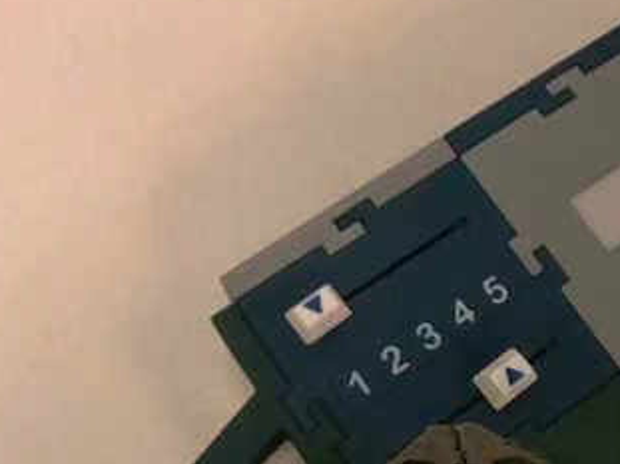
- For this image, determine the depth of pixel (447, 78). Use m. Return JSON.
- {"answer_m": 0.431}
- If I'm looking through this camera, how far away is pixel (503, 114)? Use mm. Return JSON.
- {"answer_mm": 336}
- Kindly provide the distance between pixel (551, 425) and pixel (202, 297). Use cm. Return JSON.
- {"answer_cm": 17.5}
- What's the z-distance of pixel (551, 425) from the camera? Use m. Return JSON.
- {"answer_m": 0.295}
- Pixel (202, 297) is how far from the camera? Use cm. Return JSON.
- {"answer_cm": 40.2}
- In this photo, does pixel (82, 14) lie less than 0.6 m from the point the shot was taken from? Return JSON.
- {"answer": true}
